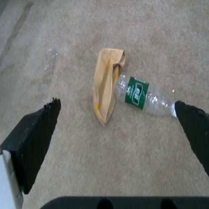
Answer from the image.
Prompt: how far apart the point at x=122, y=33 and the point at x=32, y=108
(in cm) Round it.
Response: 40 centimeters

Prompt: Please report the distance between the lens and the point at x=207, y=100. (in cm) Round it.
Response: 39 centimeters

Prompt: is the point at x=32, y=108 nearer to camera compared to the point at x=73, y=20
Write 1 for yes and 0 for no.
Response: 1

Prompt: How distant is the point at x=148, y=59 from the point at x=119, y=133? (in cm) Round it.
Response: 22 centimeters

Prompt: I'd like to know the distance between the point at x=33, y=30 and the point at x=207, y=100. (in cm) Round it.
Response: 75 centimeters

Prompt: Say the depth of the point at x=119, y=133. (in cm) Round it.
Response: 42 centimeters

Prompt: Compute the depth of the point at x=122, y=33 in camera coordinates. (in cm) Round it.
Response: 55 centimeters

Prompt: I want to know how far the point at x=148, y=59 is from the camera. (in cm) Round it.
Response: 48 centimeters

